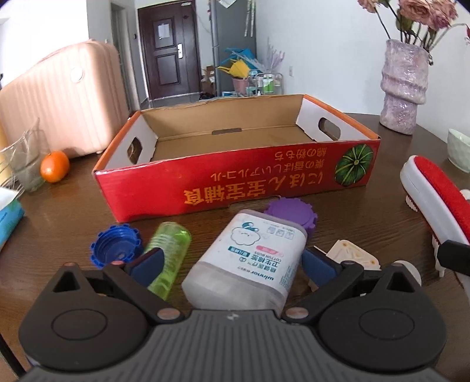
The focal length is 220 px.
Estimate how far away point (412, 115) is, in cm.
39.1
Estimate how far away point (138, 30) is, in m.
3.116
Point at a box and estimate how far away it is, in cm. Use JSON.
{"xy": [219, 153], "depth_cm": 19.2}
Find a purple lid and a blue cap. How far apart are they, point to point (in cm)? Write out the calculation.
Purple lid: at (293, 210), depth: about 20.8 cm
Blue cap: at (121, 241), depth: about 19.3 cm
Offset across the image: about 17.1 cm
Depth offset = 20.8 - 19.3 = 1.5 cm
Straight-line distance = sqrt(offset across the image^2 + depth offset^2) = sqrt(17.1^2 + 1.5^2) = 17.2 cm
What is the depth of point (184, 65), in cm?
379.3
